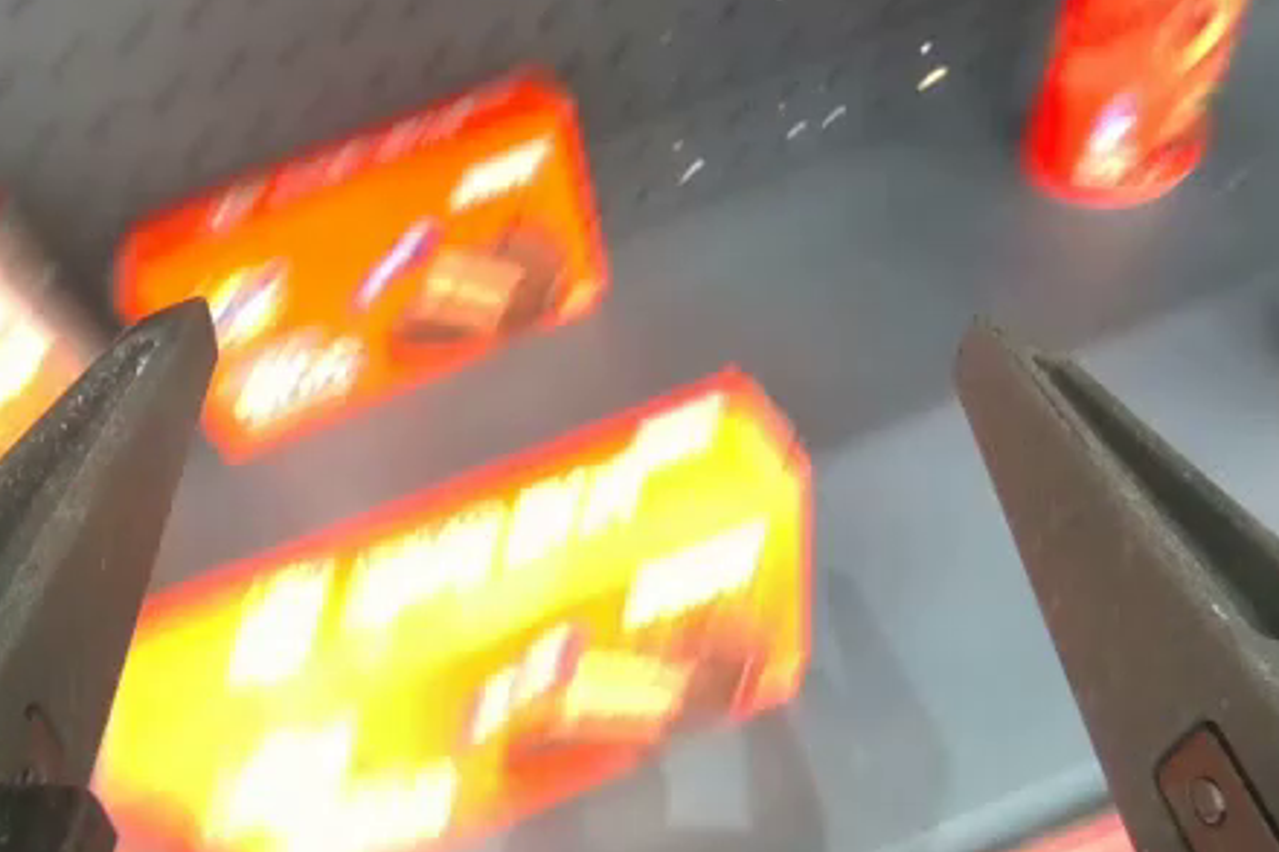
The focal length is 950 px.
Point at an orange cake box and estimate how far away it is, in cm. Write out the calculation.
Pixel: (396, 251)
Opposite edges: (322, 150), (420, 383)
Apparent size = sqrt((420 - 322)^2 + (383 - 150)^2) = 253 px
True size: about 10.5 cm
Depth = focal length * true size / apparent size = 950 * 10.5 / 253 = 39.4 cm
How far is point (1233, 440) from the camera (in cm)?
31.2
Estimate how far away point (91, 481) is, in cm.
8.7
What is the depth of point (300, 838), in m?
0.265
